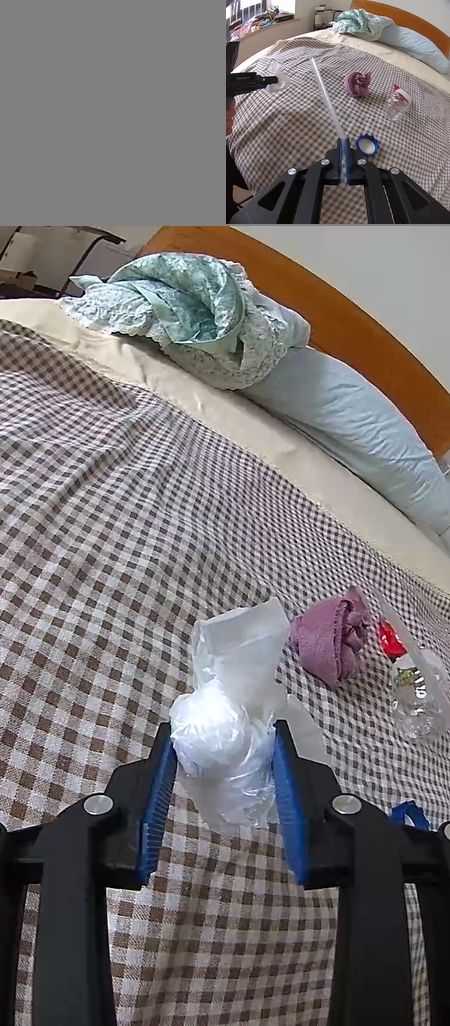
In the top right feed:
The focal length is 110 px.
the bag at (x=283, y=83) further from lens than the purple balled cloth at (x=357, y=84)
no

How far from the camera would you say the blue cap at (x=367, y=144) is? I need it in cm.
about 22.2 cm

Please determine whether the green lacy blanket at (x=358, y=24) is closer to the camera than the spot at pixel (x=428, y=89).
no

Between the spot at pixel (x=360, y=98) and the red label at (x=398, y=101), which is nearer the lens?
the red label at (x=398, y=101)

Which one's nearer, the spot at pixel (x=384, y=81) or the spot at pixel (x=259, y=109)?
the spot at pixel (x=259, y=109)

